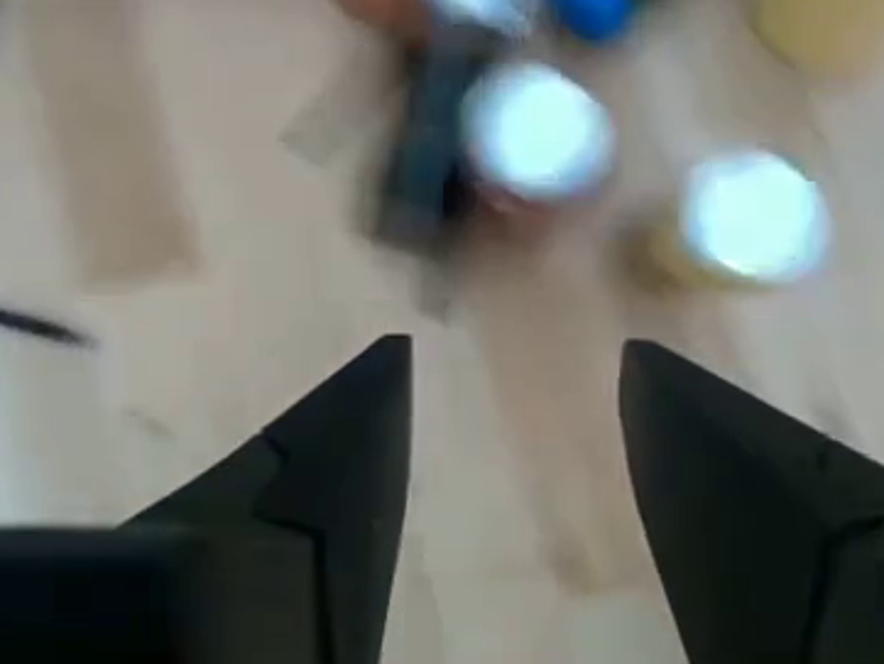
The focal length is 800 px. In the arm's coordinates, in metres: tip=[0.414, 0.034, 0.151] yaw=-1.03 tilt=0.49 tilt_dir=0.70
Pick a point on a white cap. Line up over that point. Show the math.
White cap: pixel (537, 128)
Where the gripper would land: (515, 346)
Error right in the image ≈ 0.005 m
Error up in the image ≈ 0.051 m
Image right, in the arm's axes = (cos(yaw), sin(yaw)) = (cos(-1.03), sin(-1.03)) = (0.515, -0.857)
Image up, in the arm's axes = (-sin(yaw), cos(yaw)) = (0.857, 0.515)
Move = error right × image right + error up × image up = 0.005 × (0.515, -0.857) + 0.051 × (0.857, 0.515) = (0.046, 0.022) m
Goal = tip + move = (0.414, 0.034) + (0.046, 0.022) = (0.460, 0.056) m
Length of the move = √(0.046² + 0.022²) = 0.051 m
Lined up before the move (within 0.02 m)? 0.051 ≥ 0.02, so no
